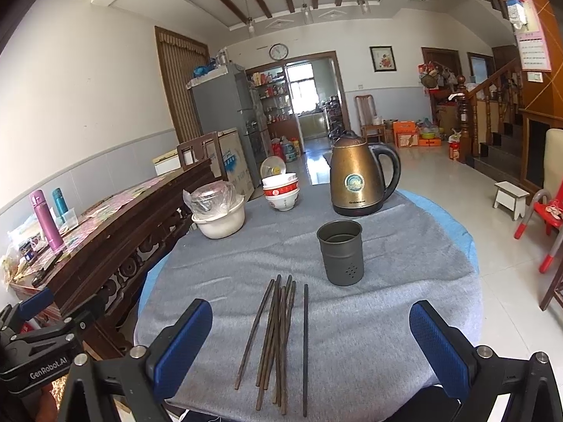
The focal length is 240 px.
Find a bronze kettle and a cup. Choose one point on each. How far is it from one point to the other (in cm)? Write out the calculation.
Bronze kettle: at (360, 192), depth ≈ 62.7 cm
Cup: at (349, 255), depth ≈ 39.9 cm
Difference in the image plane ≈ 16.0 cm
Depth difference = 62.7 - 39.9 = 22.8 cm
Straight-line distance = √(difference in the image plane² + depth difference²) = √(16.0² + 22.8²) = 27.9 cm
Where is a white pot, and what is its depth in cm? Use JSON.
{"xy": [224, 225], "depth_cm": 68.6}
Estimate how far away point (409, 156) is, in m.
3.287
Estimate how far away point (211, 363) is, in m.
0.318
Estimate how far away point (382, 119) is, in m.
4.098
